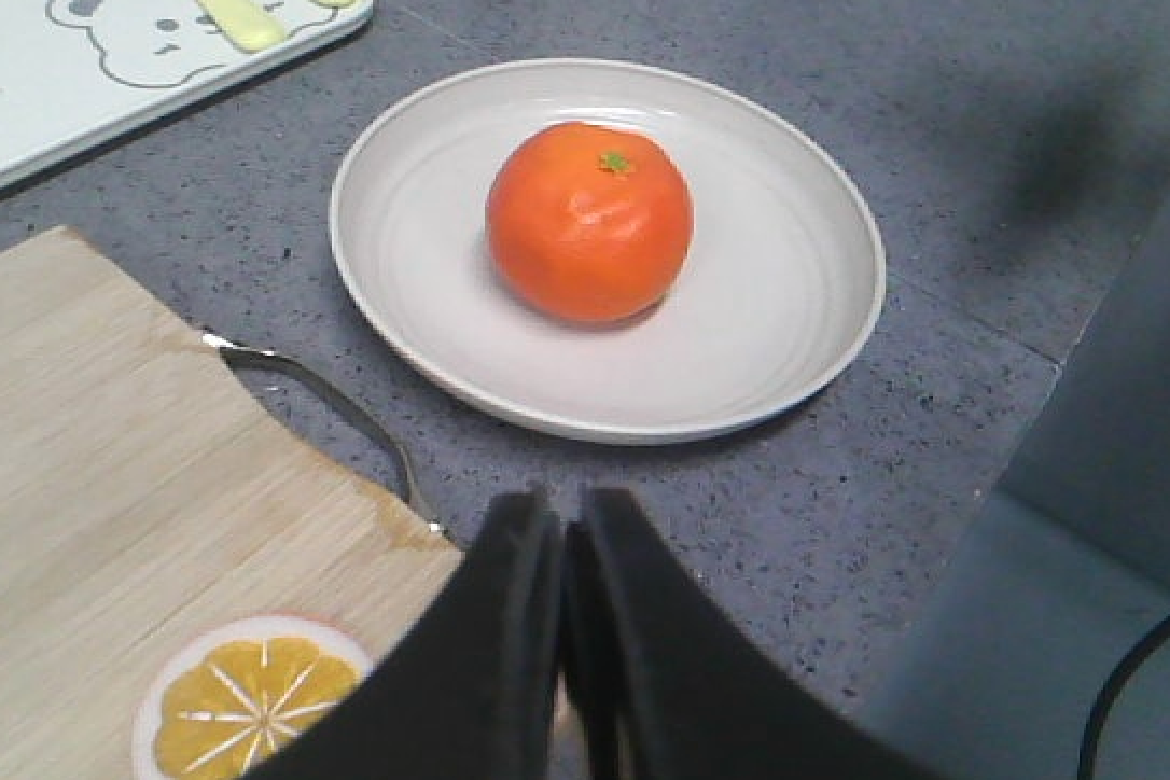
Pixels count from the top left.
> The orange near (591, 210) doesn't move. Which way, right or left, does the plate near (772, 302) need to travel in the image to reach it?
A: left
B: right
A
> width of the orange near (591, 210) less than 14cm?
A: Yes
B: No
A
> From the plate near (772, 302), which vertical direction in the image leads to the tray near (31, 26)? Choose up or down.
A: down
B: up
B
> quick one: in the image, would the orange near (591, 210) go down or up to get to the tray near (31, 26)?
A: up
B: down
A
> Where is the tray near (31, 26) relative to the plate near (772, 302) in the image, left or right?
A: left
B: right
A
